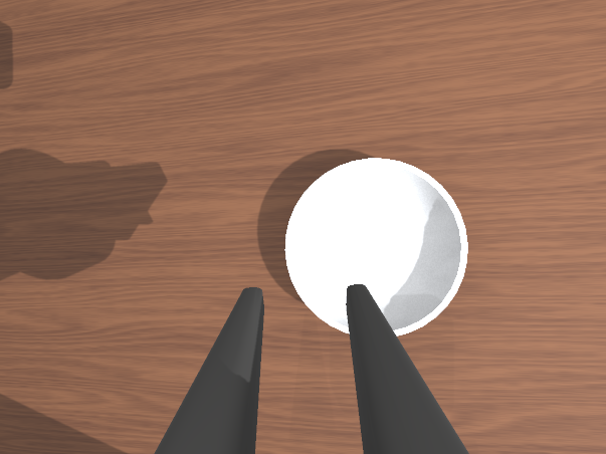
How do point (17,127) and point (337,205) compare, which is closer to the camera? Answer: Point (337,205).
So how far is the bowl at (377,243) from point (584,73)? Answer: 13.5 centimetres.
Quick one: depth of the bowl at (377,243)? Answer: 20.9 centimetres.
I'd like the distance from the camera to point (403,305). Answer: 19.9 centimetres.
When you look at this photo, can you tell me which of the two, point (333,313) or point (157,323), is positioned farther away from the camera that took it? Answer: Point (157,323).
